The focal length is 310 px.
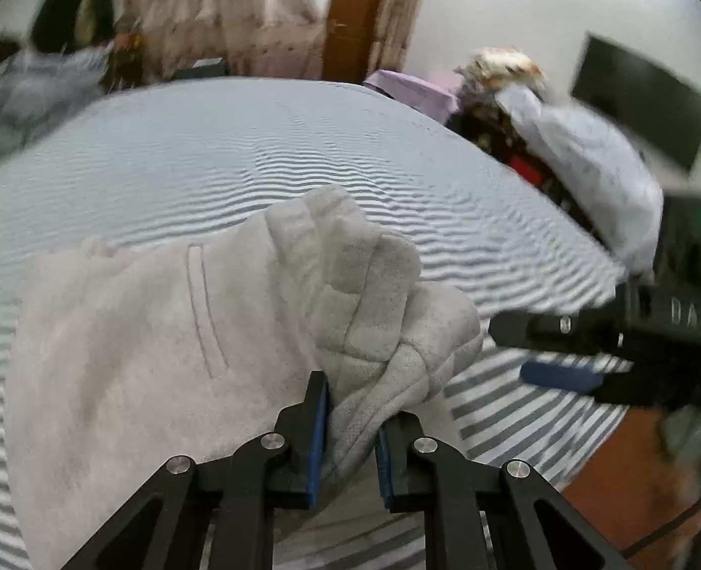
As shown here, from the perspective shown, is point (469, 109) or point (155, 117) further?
point (469, 109)

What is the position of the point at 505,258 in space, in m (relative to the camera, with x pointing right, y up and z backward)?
(0.217, 0.040, -0.391)

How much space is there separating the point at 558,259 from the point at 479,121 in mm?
1697

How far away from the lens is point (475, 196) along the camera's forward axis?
21.00 inches

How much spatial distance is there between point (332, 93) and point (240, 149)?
0.782 metres

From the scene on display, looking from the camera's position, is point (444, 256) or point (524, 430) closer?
point (524, 430)

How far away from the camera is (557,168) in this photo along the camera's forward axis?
4.087ft

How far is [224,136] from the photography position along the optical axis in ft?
1.704

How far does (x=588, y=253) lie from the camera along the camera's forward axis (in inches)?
20.62

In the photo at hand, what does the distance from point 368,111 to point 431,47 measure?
2.651 m

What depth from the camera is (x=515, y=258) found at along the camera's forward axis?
399 mm

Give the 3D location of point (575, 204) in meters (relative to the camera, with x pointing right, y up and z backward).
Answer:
(1.155, 0.434, -1.231)

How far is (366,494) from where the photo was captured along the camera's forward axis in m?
0.151

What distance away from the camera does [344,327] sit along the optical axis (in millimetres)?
105

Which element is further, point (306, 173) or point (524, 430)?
point (306, 173)

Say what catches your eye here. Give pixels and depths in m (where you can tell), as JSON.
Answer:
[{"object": "pants", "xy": [157, 344]}, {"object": "striped bed sheet", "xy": [227, 149], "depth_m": 0.472}]

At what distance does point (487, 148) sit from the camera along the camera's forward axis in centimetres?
169.0

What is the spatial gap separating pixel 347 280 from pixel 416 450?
6.0 centimetres
